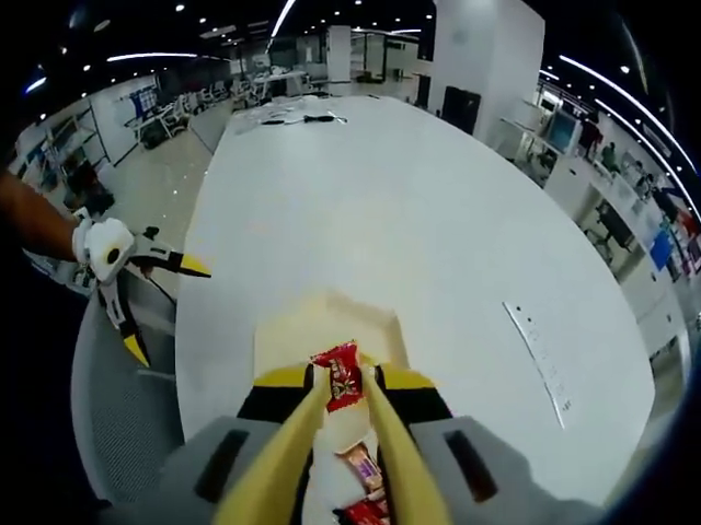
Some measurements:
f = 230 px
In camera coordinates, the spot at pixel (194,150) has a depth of 295.5 cm.
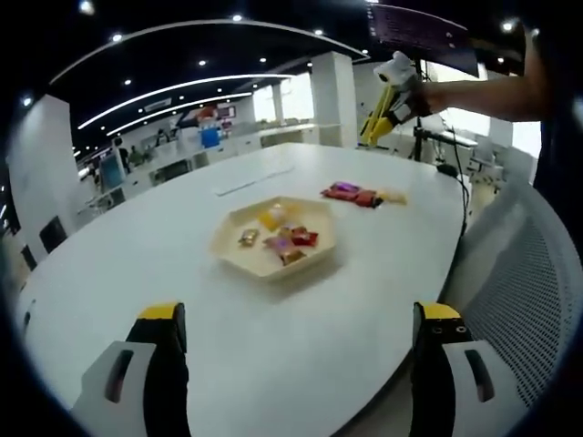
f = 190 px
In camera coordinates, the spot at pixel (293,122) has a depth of 471.1 cm.
